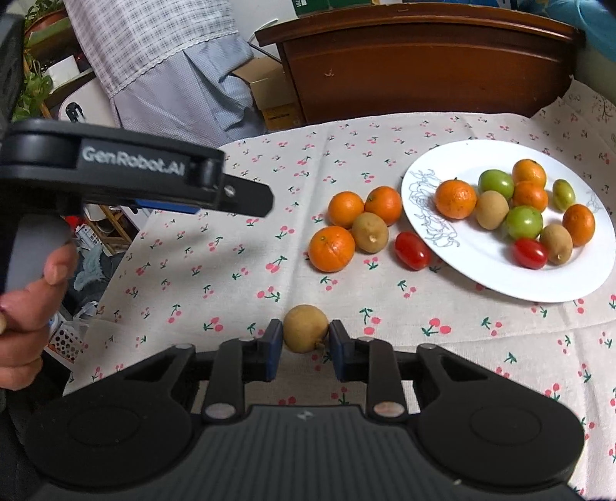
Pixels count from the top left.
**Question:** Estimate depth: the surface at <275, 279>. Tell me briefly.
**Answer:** Roughly 21.3 cm from the viewpoint.

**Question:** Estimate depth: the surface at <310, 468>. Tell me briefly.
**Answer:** Roughly 4.0 cm from the viewpoint.

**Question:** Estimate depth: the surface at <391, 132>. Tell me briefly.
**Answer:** Roughly 31.8 cm from the viewpoint.

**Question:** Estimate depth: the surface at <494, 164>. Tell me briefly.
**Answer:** Roughly 22.9 cm from the viewpoint.

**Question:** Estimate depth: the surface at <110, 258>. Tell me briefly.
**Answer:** Roughly 70.8 cm from the viewpoint.

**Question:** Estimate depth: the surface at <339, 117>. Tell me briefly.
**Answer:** Roughly 41.8 cm from the viewpoint.

